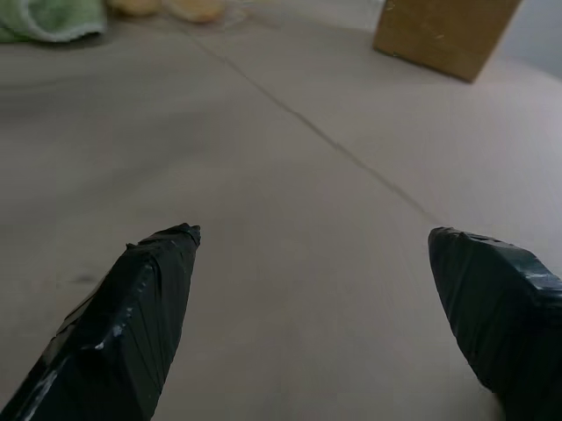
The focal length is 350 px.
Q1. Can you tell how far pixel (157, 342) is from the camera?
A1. About 7.1 centimetres from the camera.

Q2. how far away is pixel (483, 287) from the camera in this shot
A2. The depth is 7.5 centimetres.

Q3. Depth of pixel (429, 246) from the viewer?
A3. It's roughly 10.4 centimetres from the lens.

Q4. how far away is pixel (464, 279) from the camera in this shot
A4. The camera is 8.3 centimetres from pixel (464, 279).

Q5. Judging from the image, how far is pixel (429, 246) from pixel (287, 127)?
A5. I get 21.6 centimetres.

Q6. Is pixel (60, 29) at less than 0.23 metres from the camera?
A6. Nope

